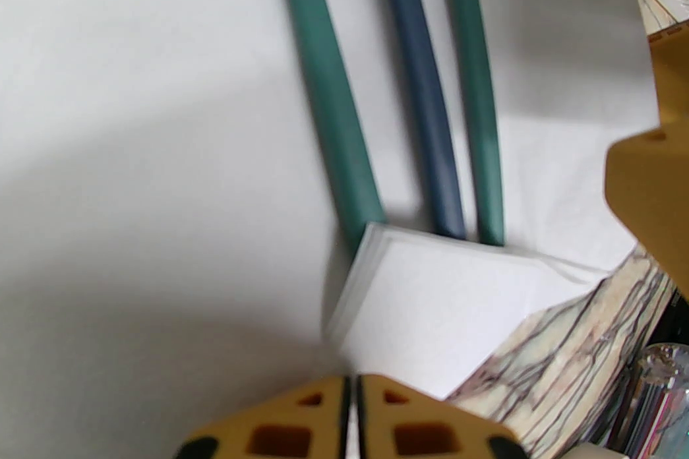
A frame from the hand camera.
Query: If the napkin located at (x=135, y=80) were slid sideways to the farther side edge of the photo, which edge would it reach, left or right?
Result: right
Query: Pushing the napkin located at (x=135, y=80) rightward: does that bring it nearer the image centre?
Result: yes
